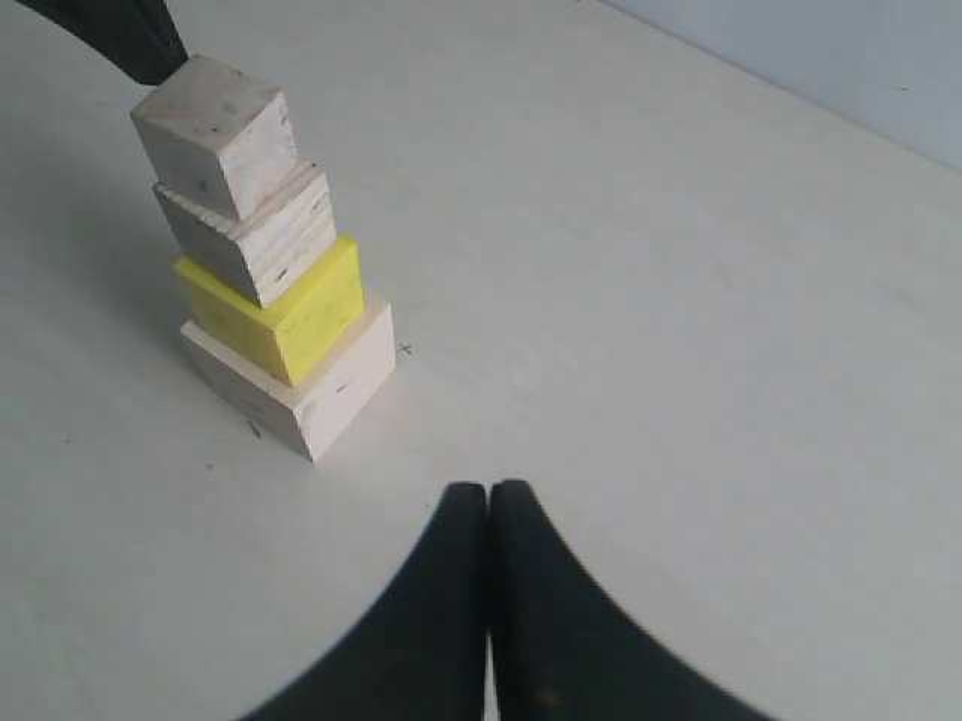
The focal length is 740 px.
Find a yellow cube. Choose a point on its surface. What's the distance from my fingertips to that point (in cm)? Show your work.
Where the fingertips would meet: at (488, 540), depth ≈ 12.0 cm
Yellow cube: at (286, 337), depth ≈ 34.7 cm
Forward = object depth - fingertip depth = 34.7 - 12.0 = 22.7 cm
Right of the fingertips ≈ -9.1 cm
Down from the fingertips ≈ -3.1 cm
Distance = √(forward² + right² + down²) = √(22.7² + (-9.1)² + (-3.1)²) = 24.7 cm
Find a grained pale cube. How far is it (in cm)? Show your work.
Location: (215, 131)
Edge pixels: (184, 195), (244, 75)
Span in pixels = √((244 - 184)² + (195 - 75)²) = 134 px
Physical span ≈ 5.3 cm
Distance = focal length · physical span / span in pixels = 740 · 5.3 / 134 = 29.3 cm
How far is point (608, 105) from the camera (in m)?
0.62
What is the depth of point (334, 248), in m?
0.36
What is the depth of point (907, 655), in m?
0.41
